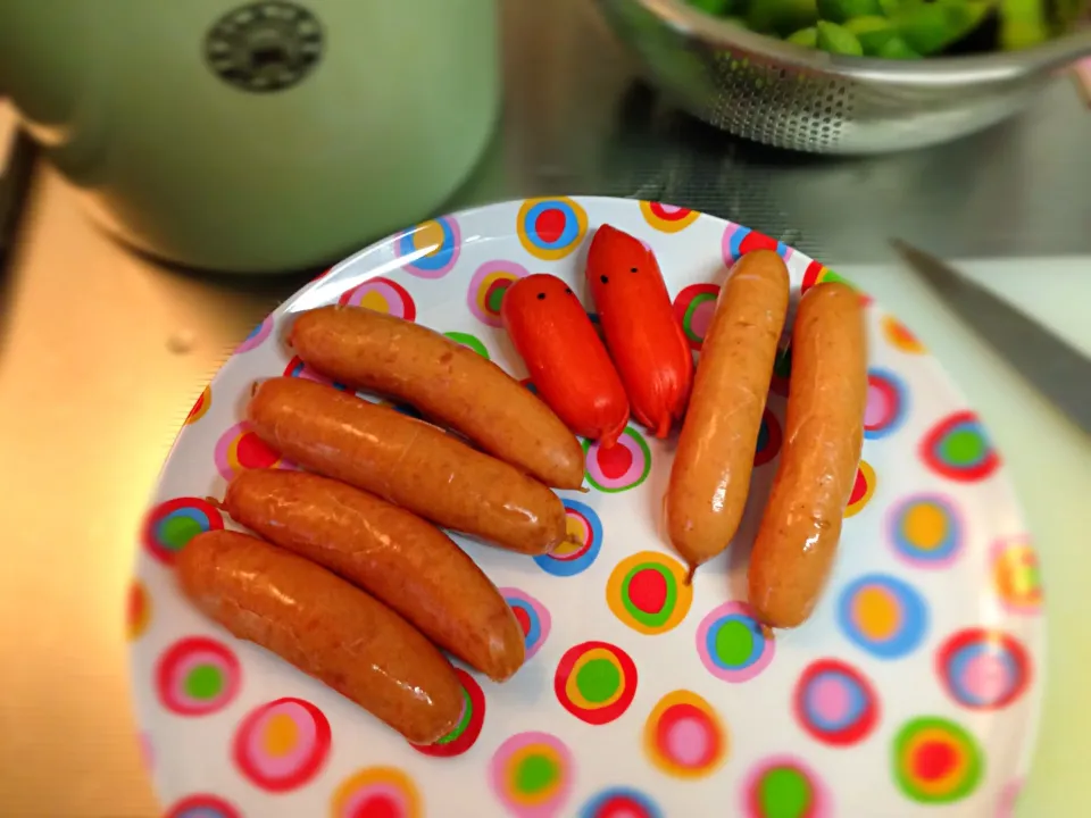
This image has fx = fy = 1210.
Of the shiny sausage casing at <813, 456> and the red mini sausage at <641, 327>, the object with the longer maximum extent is the shiny sausage casing.
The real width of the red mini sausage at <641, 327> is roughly 0.8 in.
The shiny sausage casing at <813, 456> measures 0.8 in across.
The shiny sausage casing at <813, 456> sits 12.4 in from the camera.
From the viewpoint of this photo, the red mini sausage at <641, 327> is 13.5 in away.
